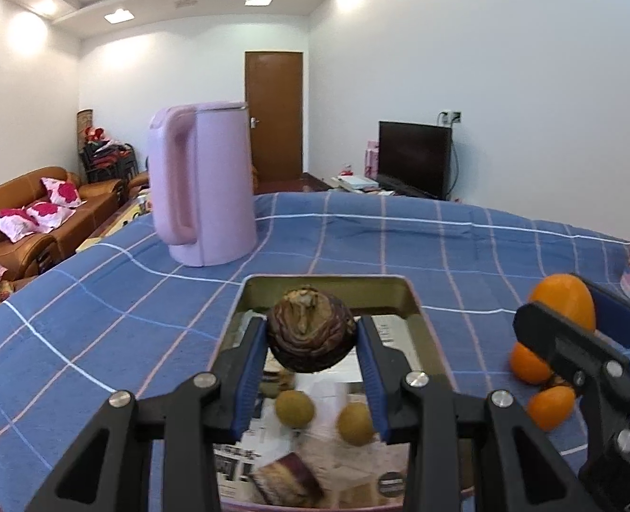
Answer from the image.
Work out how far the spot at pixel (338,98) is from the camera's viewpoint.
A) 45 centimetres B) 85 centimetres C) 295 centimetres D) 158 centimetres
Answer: C) 295 centimetres
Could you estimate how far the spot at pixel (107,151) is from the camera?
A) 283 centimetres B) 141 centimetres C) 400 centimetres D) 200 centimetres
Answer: A) 283 centimetres
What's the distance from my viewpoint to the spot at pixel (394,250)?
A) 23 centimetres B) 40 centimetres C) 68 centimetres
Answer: B) 40 centimetres
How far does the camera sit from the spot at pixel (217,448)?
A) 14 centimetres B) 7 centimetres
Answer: A) 14 centimetres
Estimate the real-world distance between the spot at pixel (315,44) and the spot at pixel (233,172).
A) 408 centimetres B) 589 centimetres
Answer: A) 408 centimetres
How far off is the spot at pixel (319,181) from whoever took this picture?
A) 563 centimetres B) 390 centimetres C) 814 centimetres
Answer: B) 390 centimetres
